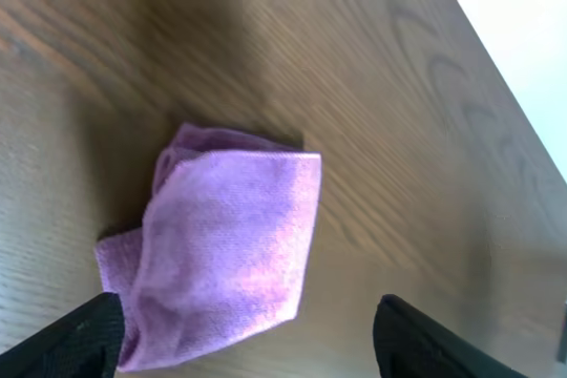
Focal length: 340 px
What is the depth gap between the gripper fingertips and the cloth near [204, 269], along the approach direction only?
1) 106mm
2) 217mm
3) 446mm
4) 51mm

1

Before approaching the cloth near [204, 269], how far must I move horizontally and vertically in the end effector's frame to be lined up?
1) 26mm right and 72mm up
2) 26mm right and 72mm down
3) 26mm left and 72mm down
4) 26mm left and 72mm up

3

